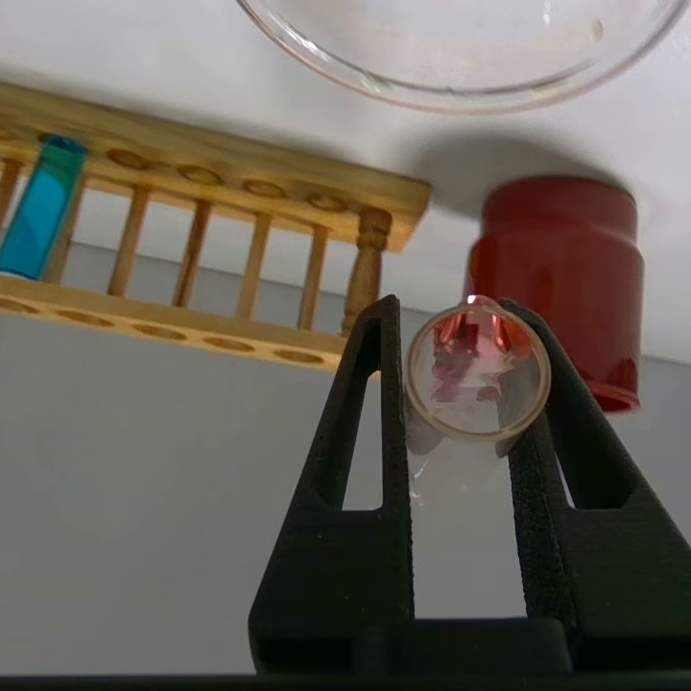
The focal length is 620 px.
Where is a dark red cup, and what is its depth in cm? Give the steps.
Position in the image: (559, 279)
Edges: (466, 289), (642, 296)
Apparent size = √((642 − 466)² + (296 − 289)²) = 176 px
True size ≈ 7.3 cm
Distance from the camera = focal length × true size ÷ apparent size = 620 × 7.3 ÷ 176 = 25.7 cm
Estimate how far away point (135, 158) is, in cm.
27.0
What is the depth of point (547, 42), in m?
0.147
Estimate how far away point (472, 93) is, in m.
0.152
